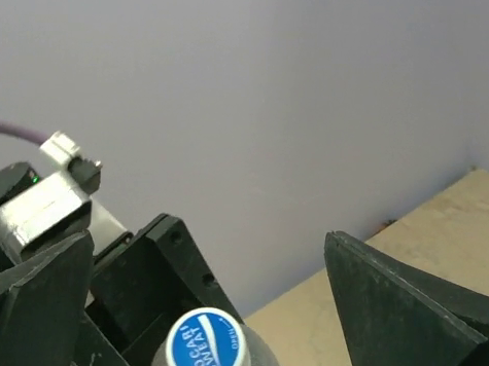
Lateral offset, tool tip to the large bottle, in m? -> Right 0.001 meters.
